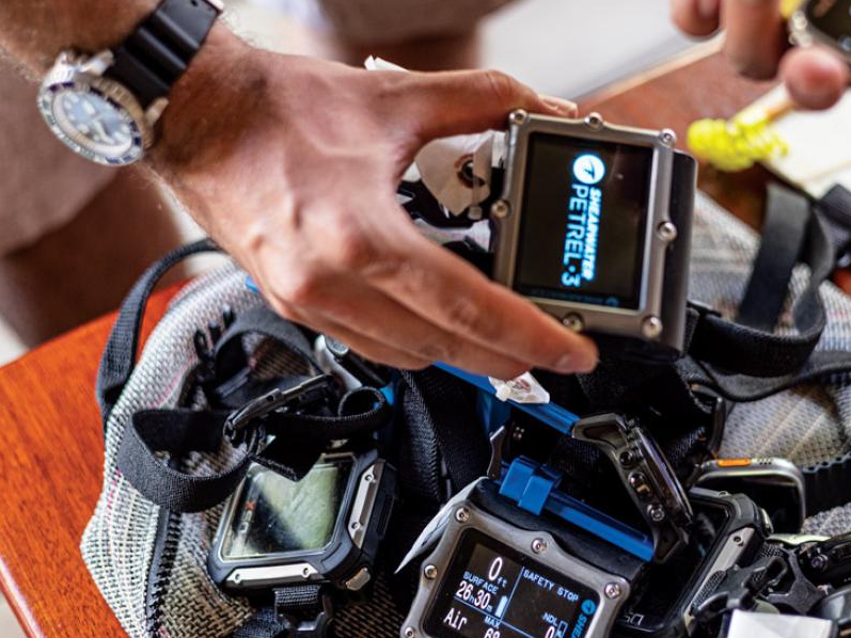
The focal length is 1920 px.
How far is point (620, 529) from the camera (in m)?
0.676
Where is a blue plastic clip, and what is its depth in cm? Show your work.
Location: (566, 509)
Opposite edges: (503, 473), (653, 555)
Size in the image = √((653 - 503)² + (555 - 473)²) = 171 px
Physical size ≈ 6.0 cm
Depth = focal length × physical size / size in the image = 1920 × 6.0 / 171 = 67.4 cm
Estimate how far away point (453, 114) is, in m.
0.663
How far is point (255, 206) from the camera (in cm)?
65.0
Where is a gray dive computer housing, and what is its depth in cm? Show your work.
Location: (596, 225)
Opposite edges: (520, 110), (668, 348)
Size in the image = √((668 - 520)² + (348 - 110)²) = 280 px
Physical size ≈ 9.5 cm
Depth = focal length × physical size / size in the image = 1920 × 9.5 / 280 = 65.1 cm
